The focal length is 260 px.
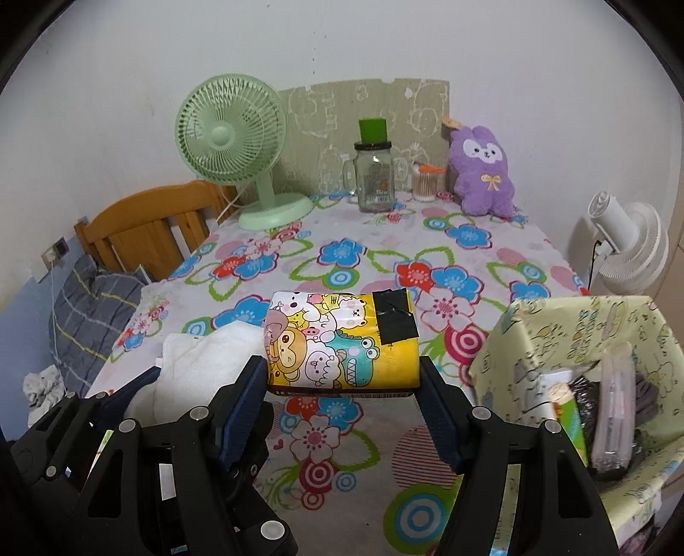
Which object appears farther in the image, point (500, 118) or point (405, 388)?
point (500, 118)

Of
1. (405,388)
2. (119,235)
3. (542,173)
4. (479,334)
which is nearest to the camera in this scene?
(405,388)

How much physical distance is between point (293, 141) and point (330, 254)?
35.7 centimetres

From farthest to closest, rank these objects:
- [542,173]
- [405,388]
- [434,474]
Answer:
1. [542,173]
2. [434,474]
3. [405,388]

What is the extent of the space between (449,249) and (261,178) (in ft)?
1.29

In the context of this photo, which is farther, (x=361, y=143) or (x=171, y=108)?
(x=171, y=108)

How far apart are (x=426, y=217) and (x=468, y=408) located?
447 millimetres

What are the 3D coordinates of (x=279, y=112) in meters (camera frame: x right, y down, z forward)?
(-0.098, -0.293, 0.347)

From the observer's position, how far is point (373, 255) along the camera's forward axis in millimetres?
379

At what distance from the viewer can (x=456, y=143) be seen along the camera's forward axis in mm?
448

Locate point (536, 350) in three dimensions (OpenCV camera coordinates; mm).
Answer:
(151, 43, 158)

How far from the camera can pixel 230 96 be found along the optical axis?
12.05 inches

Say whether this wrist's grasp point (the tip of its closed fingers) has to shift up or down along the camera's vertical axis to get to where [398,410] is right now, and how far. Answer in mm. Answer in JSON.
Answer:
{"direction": "down", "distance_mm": 60}

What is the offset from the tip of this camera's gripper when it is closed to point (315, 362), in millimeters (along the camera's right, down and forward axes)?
(-12, -7, -18)

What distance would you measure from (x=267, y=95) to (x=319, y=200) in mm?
298

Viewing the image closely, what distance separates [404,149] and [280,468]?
2.051 ft

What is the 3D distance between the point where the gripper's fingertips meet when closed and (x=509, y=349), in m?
0.10

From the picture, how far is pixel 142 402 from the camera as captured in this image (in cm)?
9.7

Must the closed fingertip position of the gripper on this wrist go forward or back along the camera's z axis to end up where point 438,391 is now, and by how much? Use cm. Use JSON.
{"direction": "back", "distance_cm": 4.3}

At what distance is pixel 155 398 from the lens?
0.322ft

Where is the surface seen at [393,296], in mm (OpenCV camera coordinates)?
(26, 1, 127)

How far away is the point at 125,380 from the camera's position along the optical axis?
24.1 centimetres

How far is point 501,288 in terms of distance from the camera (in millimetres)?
292

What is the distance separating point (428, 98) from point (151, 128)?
0.76 m

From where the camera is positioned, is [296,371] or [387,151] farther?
[387,151]

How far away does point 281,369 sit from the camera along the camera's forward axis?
0.11 meters

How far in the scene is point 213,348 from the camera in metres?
0.12
